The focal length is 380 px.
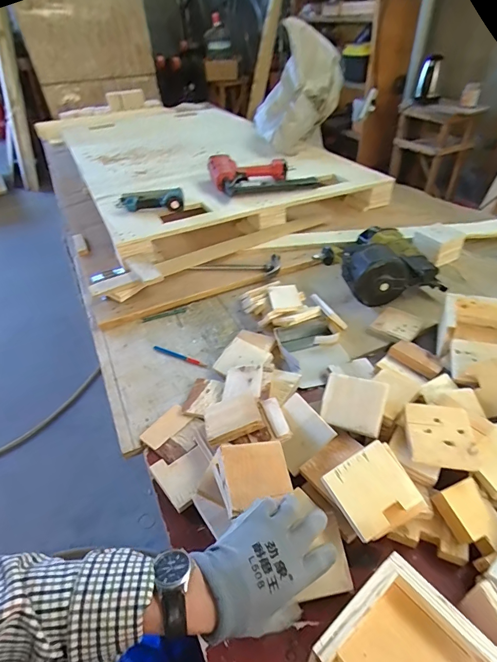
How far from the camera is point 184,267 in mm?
978

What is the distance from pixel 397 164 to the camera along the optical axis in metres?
2.509

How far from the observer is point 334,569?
451mm

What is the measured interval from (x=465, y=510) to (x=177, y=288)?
71.9 cm

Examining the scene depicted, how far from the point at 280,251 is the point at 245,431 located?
24.79 inches

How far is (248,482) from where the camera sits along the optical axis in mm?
473

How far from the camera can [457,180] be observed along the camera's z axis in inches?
93.80

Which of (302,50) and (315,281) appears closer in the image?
(315,281)

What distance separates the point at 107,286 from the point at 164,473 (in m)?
0.507

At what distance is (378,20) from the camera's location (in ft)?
7.124

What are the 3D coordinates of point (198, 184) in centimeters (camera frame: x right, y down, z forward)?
(-16.2, -47.5, 122.8)

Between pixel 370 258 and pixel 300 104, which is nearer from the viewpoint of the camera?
pixel 370 258

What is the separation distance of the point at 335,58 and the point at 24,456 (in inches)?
70.35

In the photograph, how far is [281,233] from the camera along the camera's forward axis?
1.108m

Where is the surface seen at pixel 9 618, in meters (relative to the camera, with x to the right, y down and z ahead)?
(-0.189, 0.228, 0.300)

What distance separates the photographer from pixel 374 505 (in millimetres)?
457

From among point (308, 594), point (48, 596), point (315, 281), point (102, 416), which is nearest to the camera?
point (48, 596)

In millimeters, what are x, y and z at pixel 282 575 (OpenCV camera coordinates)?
(34, 244, 377)

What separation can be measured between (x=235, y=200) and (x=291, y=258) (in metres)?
0.252

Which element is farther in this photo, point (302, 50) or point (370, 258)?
point (302, 50)

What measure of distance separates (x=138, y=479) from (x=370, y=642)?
104.4 cm

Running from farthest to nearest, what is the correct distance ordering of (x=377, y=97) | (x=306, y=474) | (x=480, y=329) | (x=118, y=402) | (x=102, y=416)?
1. (x=377, y=97)
2. (x=102, y=416)
3. (x=480, y=329)
4. (x=118, y=402)
5. (x=306, y=474)

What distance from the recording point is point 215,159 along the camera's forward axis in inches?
48.74
